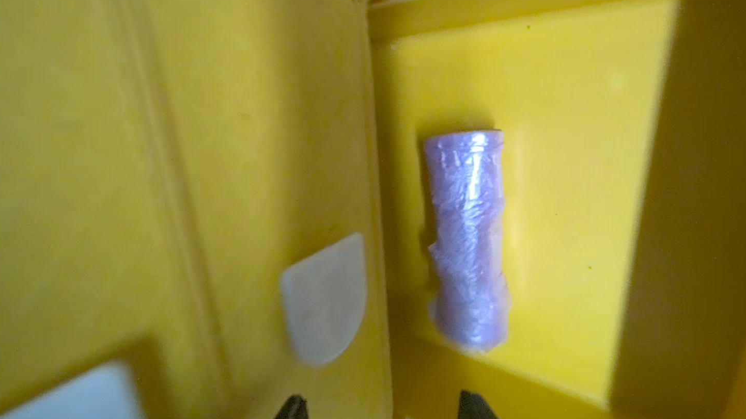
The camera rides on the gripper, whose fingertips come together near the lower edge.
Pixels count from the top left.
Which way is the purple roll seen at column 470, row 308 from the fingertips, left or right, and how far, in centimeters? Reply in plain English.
To line the gripper up with the purple roll seen at column 470, row 308, it needs to move 4.4 cm right.
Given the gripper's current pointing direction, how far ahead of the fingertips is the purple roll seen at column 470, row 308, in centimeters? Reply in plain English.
Projected onto the approach axis, the distance from the fingertips to the purple roll seen at column 470, row 308 comes to 6.8 cm.
